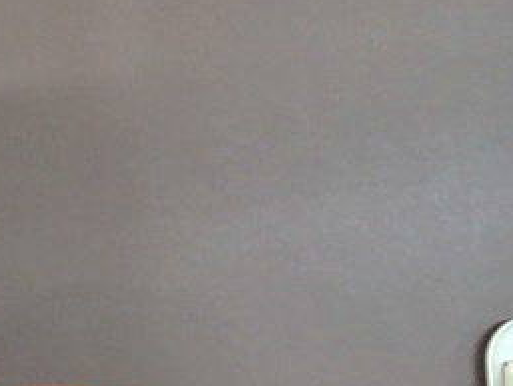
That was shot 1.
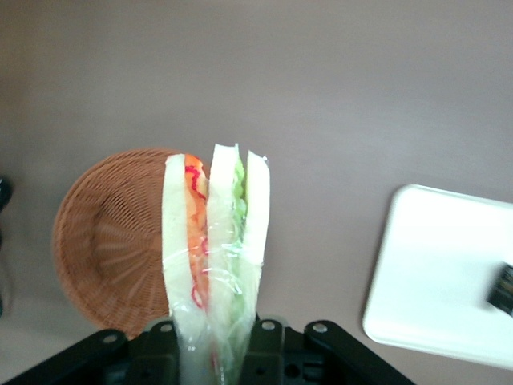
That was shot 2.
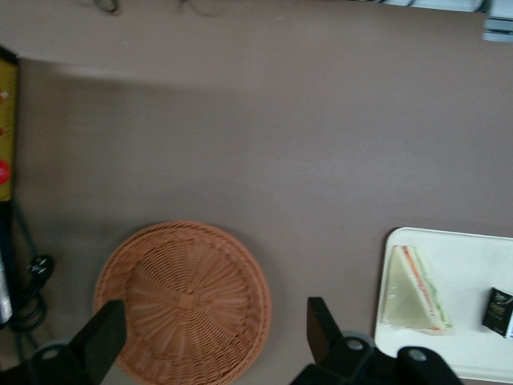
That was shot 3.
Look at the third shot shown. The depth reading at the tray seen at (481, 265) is 0.56 meters.
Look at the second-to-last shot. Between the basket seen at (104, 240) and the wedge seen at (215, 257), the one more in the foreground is the wedge.
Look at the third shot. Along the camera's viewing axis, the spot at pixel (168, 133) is 0.56 meters out.
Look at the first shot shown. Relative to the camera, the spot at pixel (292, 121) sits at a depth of 0.65 meters.
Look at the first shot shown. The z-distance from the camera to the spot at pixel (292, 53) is 0.66 meters.
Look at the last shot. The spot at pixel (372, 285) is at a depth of 0.57 meters.
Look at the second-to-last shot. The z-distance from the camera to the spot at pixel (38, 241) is 0.50 meters.
